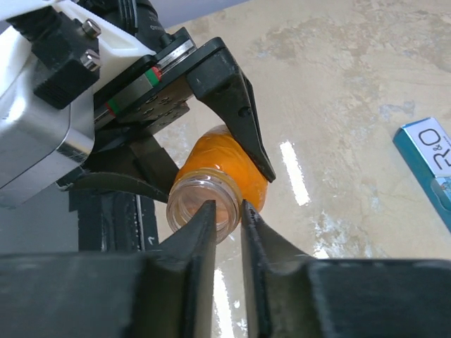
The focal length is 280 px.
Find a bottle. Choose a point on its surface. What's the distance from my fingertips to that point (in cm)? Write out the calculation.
Where the fingertips would meet: at (228, 206), depth ≈ 14.9 cm
Bottle: at (218, 172), depth ≈ 15.3 cm
Ahead = object depth − fingertip depth = 15.3 − 14.9 = 0.4 cm
Right of the fingertips ≈ -0.5 cm
Down from the fingertips ≈ -1.8 cm
Distance = √(ahead² + right² + down²) = √(0.4² + (-0.5)² + (-1.8)²) = 1.9 cm
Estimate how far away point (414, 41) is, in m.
0.487
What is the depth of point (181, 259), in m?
0.074
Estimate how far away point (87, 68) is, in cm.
7.5
